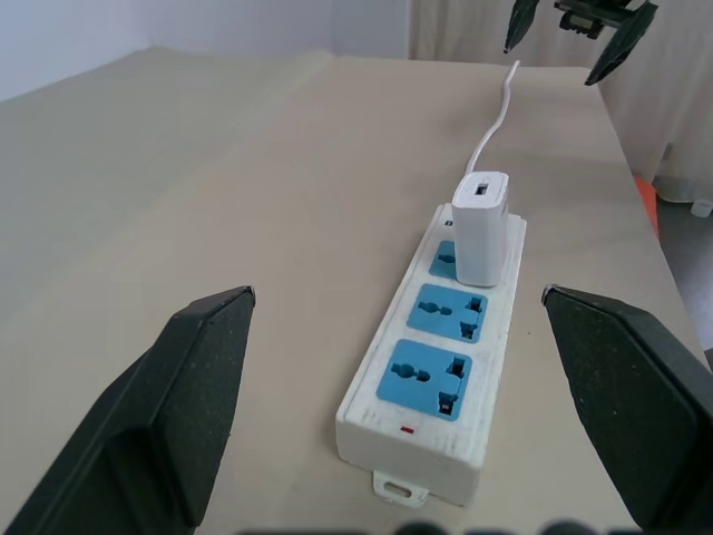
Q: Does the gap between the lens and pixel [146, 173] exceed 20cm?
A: yes
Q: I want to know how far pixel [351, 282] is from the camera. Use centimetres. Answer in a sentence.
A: Pixel [351, 282] sits about 28.3cm away.
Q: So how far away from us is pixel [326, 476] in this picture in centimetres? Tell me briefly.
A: Roughly 18.7cm from the viewpoint.
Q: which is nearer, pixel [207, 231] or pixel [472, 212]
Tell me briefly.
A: Going with pixel [472, 212].
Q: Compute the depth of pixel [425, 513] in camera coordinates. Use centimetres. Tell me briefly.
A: Roughly 17.5cm.
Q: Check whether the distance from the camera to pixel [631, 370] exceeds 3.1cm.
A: yes
